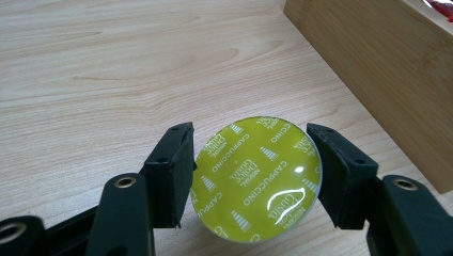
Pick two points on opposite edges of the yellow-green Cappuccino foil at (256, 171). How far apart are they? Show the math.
Real size ≈ 4.7 cm
Endpoints: (256, 117), (256, 241)
Size in the image = 241 - 117 = 124 px
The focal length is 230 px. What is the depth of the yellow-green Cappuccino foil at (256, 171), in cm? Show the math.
Distance from the camera = focal length * real size / size in the image = 230 * 4.7 / 124 = 8.7 cm
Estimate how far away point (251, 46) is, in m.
0.227
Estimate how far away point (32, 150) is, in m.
0.146
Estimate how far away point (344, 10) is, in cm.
18.9
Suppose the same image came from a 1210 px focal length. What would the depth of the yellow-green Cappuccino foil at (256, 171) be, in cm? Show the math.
Distance from the camera = focal length * real size / size in the image = 1210 * 4.7 / 124 = 45.9 cm
